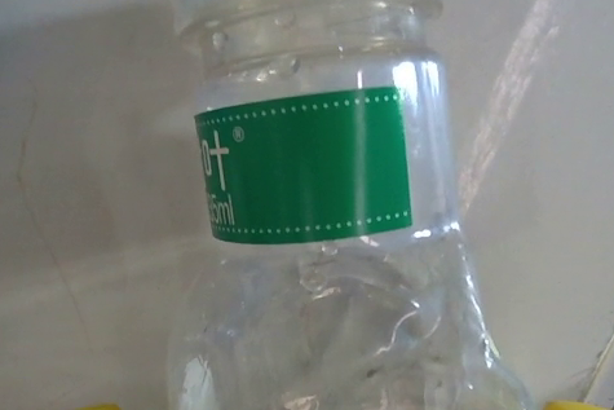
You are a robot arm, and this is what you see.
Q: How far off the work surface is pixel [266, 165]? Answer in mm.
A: 46 mm
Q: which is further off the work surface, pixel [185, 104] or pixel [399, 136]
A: pixel [399, 136]
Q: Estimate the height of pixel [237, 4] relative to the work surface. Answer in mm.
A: 43 mm
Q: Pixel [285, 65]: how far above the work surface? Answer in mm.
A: 45 mm
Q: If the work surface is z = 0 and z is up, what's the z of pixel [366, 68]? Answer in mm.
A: 45 mm
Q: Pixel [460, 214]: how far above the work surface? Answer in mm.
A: 0 mm
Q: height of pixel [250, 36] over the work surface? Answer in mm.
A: 43 mm
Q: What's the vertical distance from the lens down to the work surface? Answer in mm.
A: 113 mm
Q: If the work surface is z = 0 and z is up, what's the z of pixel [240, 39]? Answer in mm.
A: 42 mm
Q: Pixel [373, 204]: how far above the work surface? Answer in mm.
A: 47 mm
